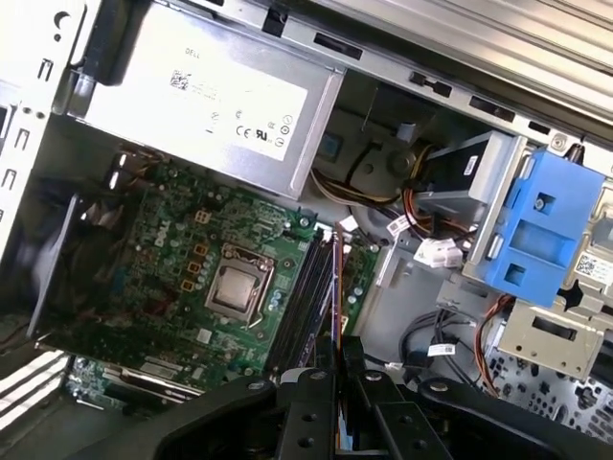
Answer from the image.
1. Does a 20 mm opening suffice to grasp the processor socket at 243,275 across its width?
no
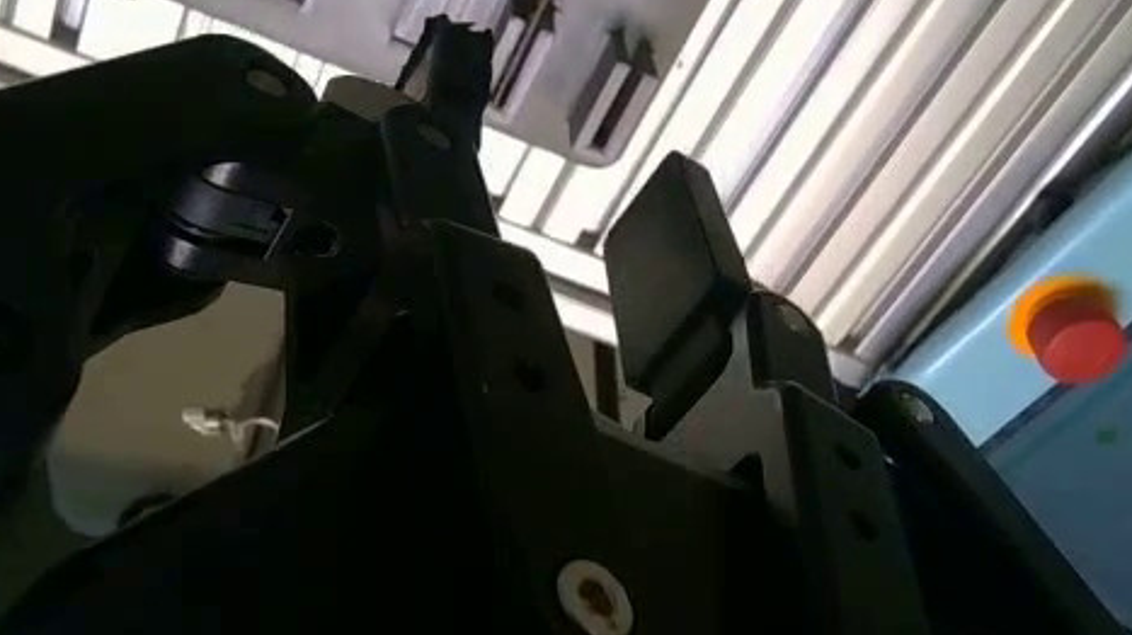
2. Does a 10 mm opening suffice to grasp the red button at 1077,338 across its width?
no
